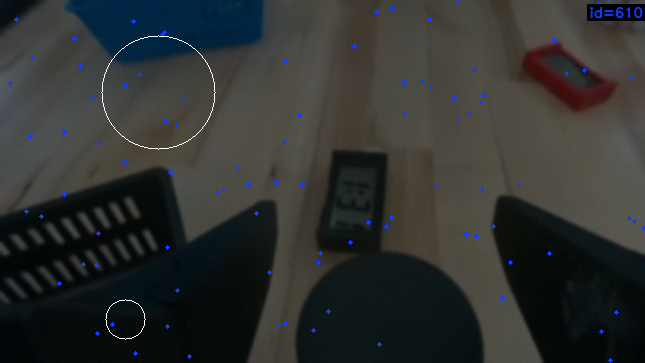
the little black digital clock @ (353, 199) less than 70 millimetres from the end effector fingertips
Nope.

